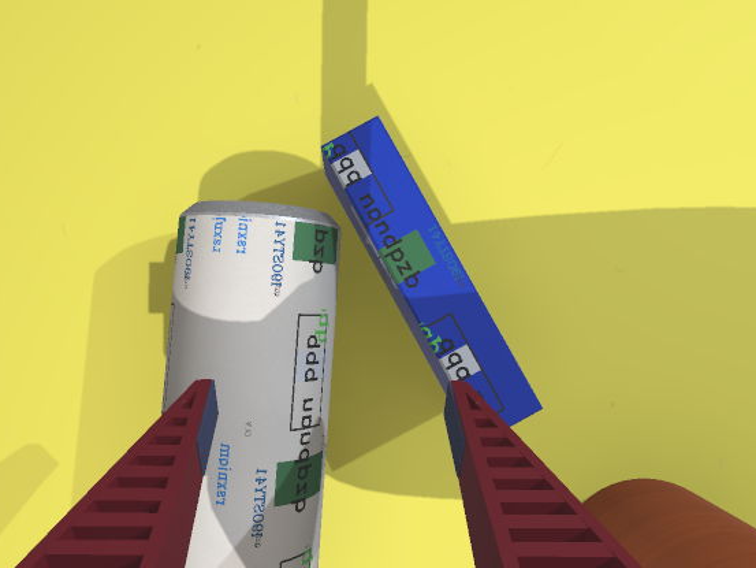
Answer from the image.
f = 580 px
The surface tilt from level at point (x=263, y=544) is 25°.
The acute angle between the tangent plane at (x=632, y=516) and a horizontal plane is 89°.
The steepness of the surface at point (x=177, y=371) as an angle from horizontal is 47°.
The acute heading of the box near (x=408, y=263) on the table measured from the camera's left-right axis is 61°.
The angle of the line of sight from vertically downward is 3°.
